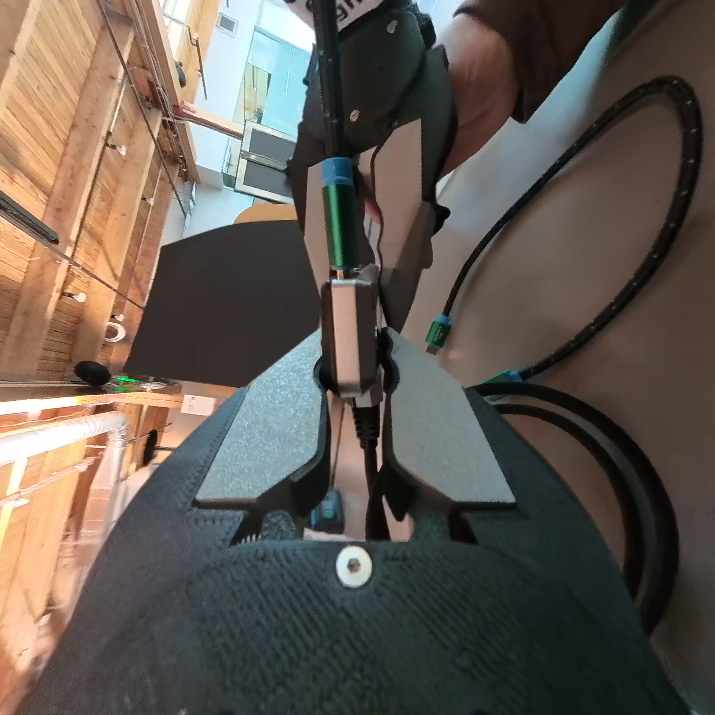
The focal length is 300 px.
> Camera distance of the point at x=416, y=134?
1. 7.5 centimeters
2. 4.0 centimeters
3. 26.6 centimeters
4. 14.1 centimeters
4
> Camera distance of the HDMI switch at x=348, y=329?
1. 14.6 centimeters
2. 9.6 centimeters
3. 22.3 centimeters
2
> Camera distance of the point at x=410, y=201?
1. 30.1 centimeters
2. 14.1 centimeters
2
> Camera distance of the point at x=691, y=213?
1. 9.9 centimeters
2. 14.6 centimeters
2
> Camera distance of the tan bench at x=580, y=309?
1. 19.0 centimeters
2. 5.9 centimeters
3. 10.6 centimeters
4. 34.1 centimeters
1
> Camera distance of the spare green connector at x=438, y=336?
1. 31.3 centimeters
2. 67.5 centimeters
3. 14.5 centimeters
1
